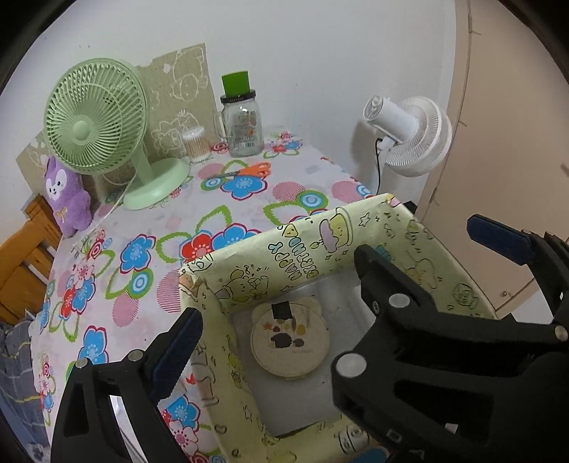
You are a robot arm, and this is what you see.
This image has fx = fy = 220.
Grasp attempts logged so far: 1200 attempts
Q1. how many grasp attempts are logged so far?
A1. 1200 attempts

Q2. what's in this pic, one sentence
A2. A wrist-cam view of a black gripper over a cartoon-print bin on a flowery tablecloth, with fans and a jar in the background.

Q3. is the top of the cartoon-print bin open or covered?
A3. Open

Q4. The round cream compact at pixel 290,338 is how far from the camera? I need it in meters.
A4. about 0.188 m

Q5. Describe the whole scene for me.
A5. A black gripper reaches in over a table with a floral cloth, where a bin with a cartoon-print lining holds a round cream item. Behind it are a green fan, a glass jar with a green lid and a purple toy. A small white fan is at the back right, next to a beige door-like panel.

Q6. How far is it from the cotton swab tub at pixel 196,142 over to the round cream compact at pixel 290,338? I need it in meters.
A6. about 0.440 m

